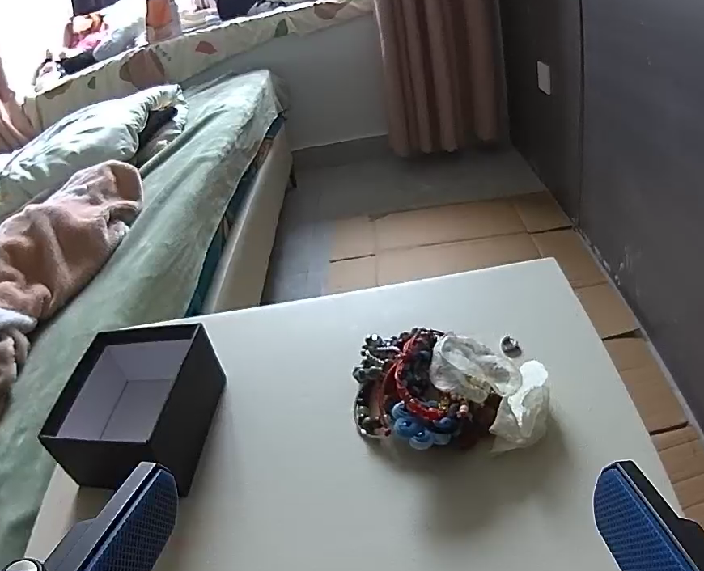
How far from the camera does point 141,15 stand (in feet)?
6.975

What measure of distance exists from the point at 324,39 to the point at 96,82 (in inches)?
35.88

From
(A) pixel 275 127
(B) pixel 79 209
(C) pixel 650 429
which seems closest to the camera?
(B) pixel 79 209

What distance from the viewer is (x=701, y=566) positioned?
2.26 inches

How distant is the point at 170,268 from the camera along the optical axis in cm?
65.5

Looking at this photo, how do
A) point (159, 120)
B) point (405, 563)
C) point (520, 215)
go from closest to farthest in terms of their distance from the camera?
point (405, 563) → point (159, 120) → point (520, 215)

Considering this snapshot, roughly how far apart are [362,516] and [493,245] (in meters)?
1.090

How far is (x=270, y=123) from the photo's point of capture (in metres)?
1.432

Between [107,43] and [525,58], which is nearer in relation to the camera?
[525,58]

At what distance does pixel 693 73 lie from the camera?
58.1cm

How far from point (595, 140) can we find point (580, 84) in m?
0.145

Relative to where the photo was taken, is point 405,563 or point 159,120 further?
point 159,120

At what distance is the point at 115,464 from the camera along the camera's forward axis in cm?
29.0

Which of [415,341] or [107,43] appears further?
[107,43]

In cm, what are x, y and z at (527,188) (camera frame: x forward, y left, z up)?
(148.7, -54.6, 31.1)

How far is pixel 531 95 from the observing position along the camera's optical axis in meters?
1.428

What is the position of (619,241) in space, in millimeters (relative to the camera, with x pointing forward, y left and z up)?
(987, -586, 107)

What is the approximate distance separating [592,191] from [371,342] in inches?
38.35

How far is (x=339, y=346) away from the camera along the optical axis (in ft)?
1.303

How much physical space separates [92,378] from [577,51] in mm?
1162

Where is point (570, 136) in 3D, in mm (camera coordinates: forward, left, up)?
(1178, -561, 400)

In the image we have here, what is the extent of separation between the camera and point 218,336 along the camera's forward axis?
440 mm

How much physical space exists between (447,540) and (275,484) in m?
0.116
